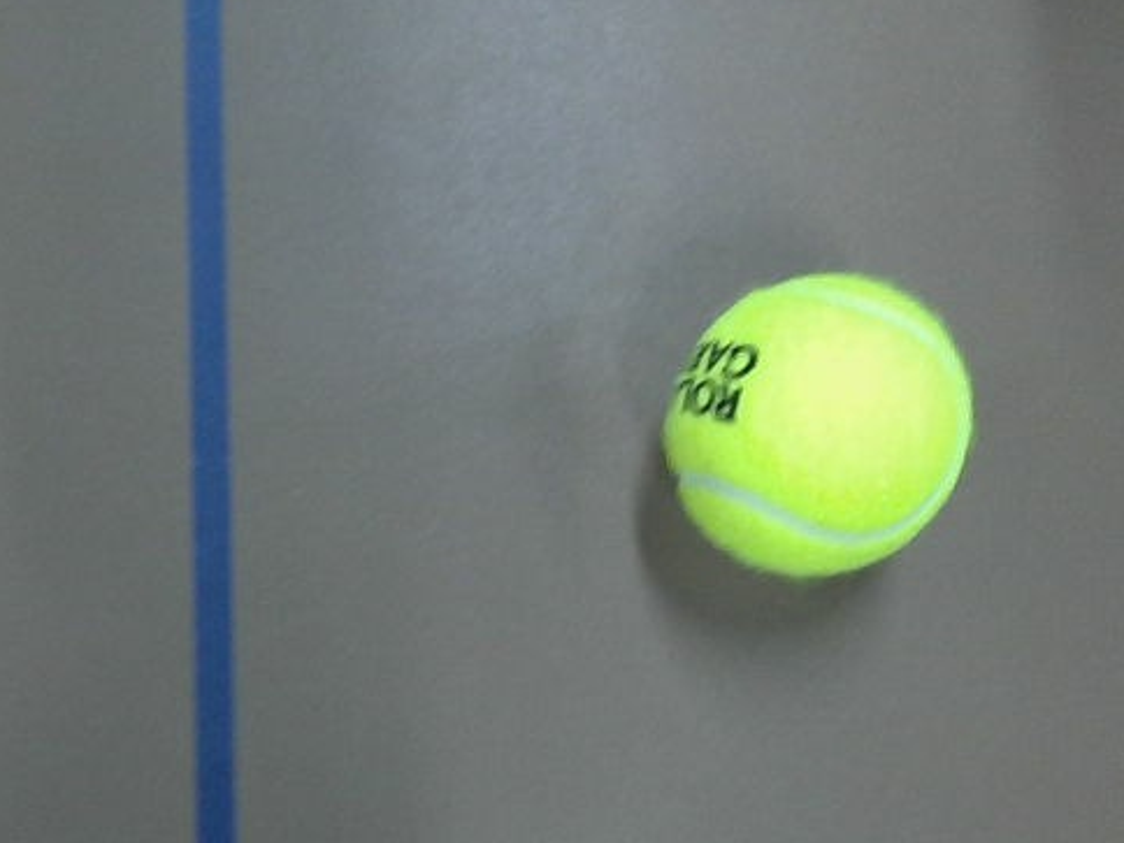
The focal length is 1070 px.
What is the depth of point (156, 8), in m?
0.293
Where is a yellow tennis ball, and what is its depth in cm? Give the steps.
Location: (823, 407)
Opposite edges: (674, 473), (967, 376)
Size in pixels = √((967 - 674)² + (473 - 376)²) = 309 px
Real size ≈ 7.0 cm
Depth = focal length · real size / size in pixels = 1070 · 7.0 / 309 = 24.2 cm
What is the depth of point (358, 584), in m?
0.274
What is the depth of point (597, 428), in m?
0.284
